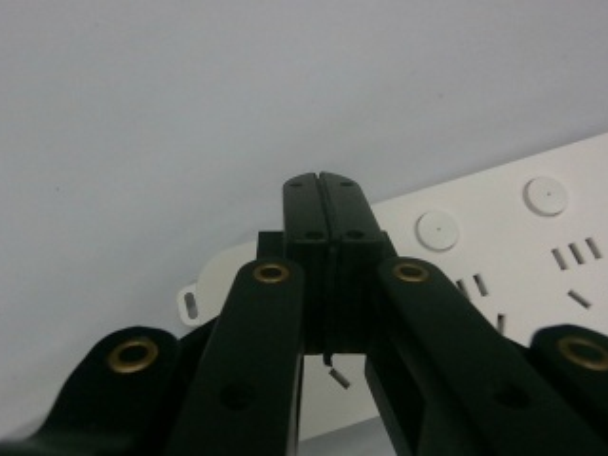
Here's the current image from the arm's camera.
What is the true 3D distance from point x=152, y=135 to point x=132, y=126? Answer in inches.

0.5 inches.

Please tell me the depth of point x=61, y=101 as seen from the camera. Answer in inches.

8.5 inches.

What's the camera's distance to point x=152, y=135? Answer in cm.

20.5 centimeters.

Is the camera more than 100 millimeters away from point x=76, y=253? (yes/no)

Yes.

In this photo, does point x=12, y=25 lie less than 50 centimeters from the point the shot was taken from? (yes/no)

Yes.

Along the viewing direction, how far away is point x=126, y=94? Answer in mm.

215 millimeters.

